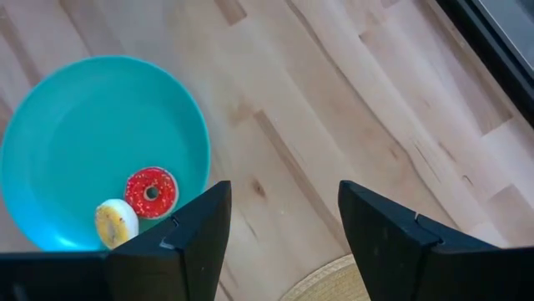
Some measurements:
For someone facing the lens head-on, which arm, right or left, would have to reach across their body to touch the teal plate seen at (108,119)?
A) left
B) right
A
Is the left half of the image free of the tiny yellow donut seen at (115,217)?
A) no
B) yes
A
To get the tiny red donut seen at (151,195) out of the picture by the longest sideways route, do I slide it right or left?
A) right
B) left
A
